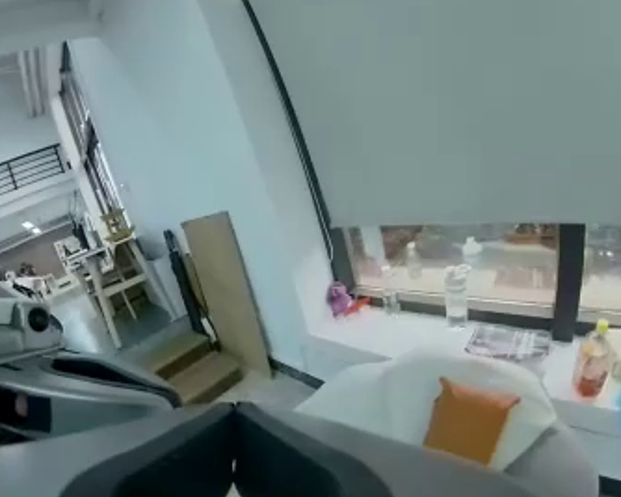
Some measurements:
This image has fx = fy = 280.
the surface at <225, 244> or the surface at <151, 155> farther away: surface at <151, 155>
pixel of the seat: <391, 399>
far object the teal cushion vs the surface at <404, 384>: Not in the image
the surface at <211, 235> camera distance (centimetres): 154.8
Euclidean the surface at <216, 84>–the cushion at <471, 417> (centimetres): 142.2
